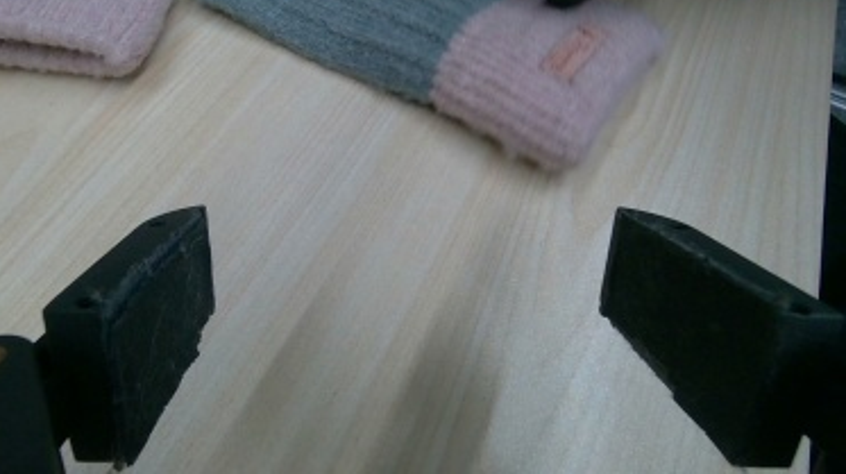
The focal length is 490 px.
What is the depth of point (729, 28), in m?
0.202
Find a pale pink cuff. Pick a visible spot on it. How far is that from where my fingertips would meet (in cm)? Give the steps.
Where the fingertips would meet: pixel (407, 234), depth ≈ 11.4 cm
Pale pink cuff: pixel (543, 64), depth ≈ 16.0 cm
Forward = object depth - fingertip depth = 16.0 - 11.4 = 4.6 cm
Right of the fingertips ≈ 4.8 cm
Down from the fingertips ≈ -5.2 cm
Distance = sqrt(forward^2 + right^2 + down^2) = sqrt(4.6^2 + 4.8^2 + (-5.2)^2) = 8.4 cm
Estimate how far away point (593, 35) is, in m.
0.165
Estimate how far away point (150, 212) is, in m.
0.146
